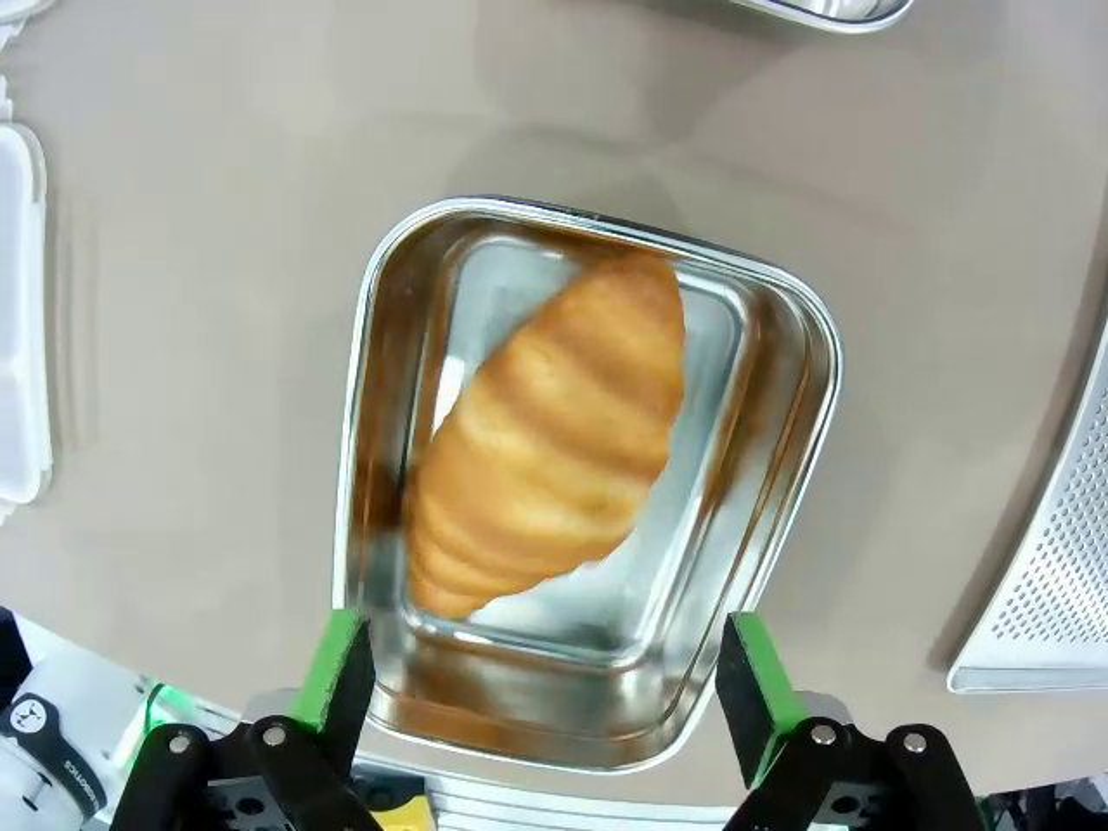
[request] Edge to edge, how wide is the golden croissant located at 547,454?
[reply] About 6.0cm
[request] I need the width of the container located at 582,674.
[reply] About 12.7cm
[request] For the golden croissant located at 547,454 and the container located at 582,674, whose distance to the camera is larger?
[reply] The container
